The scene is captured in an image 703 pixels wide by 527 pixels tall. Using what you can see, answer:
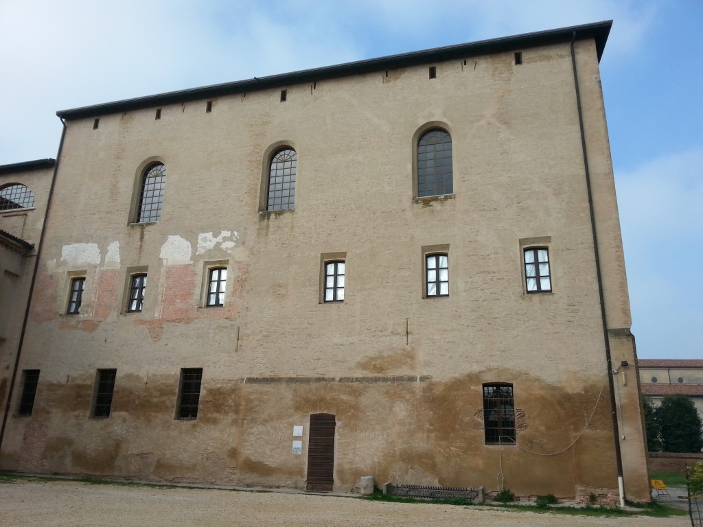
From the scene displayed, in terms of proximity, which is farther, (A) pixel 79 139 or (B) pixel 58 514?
(A) pixel 79 139

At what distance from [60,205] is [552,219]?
17.7 metres

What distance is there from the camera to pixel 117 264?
65.6ft

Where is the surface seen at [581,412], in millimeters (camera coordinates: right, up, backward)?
(5716, -3717, -14219)

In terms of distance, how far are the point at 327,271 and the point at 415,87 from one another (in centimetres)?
668

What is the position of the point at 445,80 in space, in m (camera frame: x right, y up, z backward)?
(3.03, 5.88, -18.36)

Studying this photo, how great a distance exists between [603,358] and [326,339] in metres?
7.53

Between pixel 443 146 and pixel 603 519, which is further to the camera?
pixel 443 146

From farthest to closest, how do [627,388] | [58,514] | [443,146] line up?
[443,146] → [627,388] → [58,514]

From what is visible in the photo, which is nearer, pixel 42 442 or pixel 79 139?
pixel 42 442

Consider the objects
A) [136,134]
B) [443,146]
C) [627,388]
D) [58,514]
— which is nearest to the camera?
[58,514]

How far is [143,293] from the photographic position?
64.1 ft

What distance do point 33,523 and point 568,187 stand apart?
1476cm

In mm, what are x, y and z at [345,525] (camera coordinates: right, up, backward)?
(-106, -4743, -10344)

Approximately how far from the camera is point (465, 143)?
17.5 meters

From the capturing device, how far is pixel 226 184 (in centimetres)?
1970

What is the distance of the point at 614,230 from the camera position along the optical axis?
15.3m

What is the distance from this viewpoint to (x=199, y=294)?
18672 millimetres

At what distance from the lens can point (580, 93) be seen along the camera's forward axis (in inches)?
664

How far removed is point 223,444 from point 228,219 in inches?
284

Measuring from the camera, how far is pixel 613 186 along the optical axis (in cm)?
1575

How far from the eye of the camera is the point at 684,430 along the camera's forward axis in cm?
4441

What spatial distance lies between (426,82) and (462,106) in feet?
5.11
